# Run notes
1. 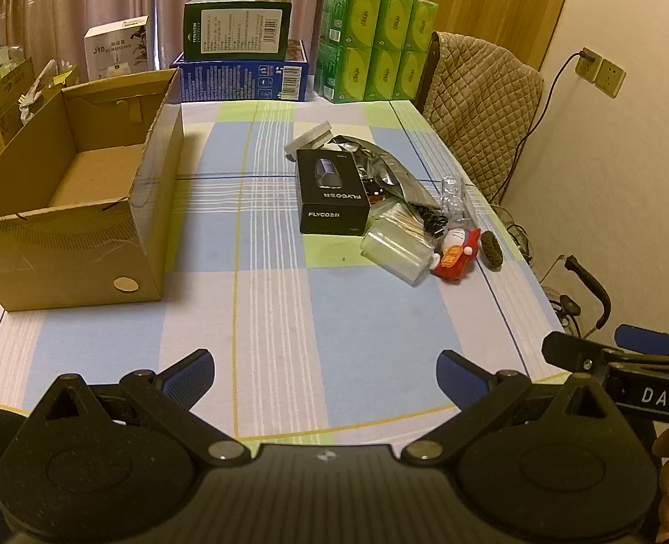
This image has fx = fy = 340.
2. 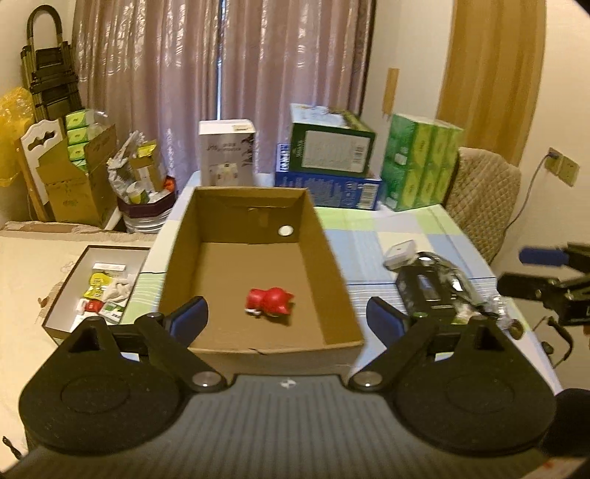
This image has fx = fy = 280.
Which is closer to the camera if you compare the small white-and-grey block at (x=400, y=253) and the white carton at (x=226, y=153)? The small white-and-grey block is nearer the lens.
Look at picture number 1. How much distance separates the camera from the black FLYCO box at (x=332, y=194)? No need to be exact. Maybe 386mm.
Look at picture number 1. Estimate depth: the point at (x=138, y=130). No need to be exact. It's about 454mm away.
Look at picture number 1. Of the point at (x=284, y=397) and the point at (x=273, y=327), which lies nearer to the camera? The point at (x=284, y=397) is closer to the camera.
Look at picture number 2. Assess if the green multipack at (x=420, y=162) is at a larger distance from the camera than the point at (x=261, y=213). Yes.
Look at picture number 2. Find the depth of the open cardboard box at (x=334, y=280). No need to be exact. Around 354mm.
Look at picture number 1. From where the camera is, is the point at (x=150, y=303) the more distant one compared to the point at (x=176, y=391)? Yes.
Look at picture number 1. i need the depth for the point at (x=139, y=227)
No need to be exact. 236mm from the camera.
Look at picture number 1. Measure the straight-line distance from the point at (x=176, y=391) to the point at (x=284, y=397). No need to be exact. About 187mm apart.
